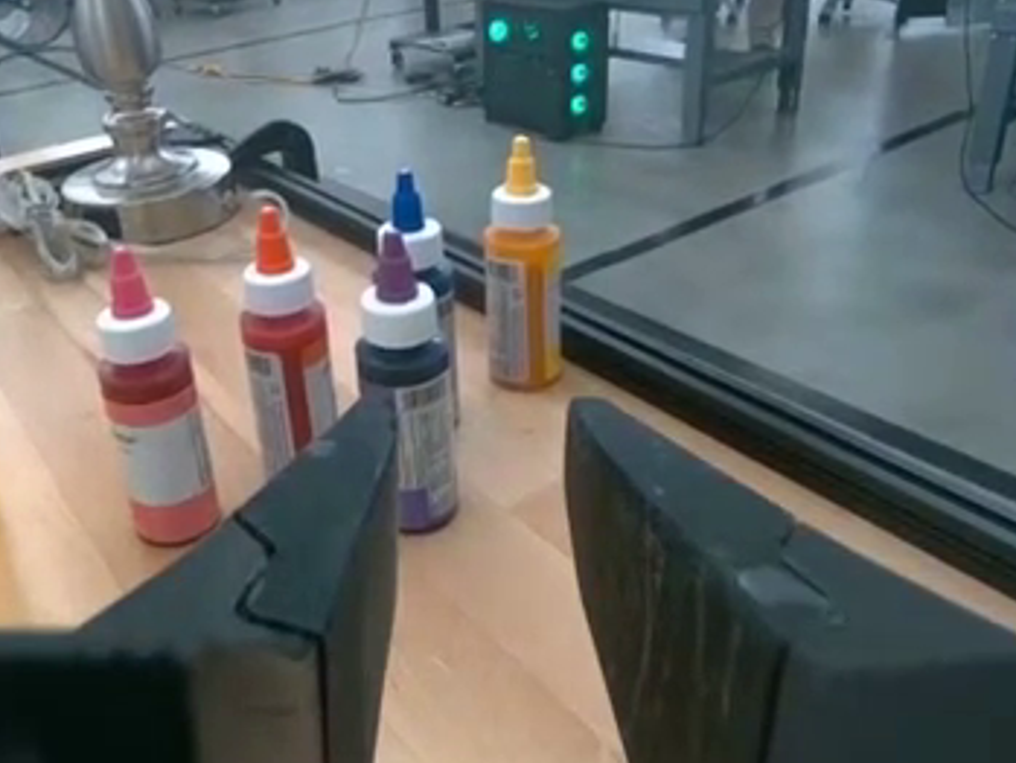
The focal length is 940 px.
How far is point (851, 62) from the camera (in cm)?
479.5
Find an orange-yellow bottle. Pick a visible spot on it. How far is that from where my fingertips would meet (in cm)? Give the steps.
Where the fingertips would meet: pixel (469, 468), depth ≈ 10.9 cm
Orange-yellow bottle: pixel (522, 234), depth ≈ 42.7 cm
Forward = object depth - fingertip depth = 42.7 - 10.9 = 31.8 cm
Right of the fingertips ≈ 5.5 cm
Down from the fingertips ≈ -5.2 cm
Total distance = sqrt(forward^2 + right^2 + down^2) = sqrt(31.8^2 + 5.5^2 + (-5.2)^2) = 32.7 cm
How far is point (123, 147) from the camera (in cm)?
69.8
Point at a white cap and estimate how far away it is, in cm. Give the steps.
Position in the image: (394, 324)
Opposite edges: (362, 315), (435, 315)
Span in pixels = 435 - 362 = 73 px
Physical span ≈ 2.6 cm
Depth = focal length * physical span / span in pixels = 940 * 2.6 / 73 = 33.5 cm
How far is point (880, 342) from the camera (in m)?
2.409
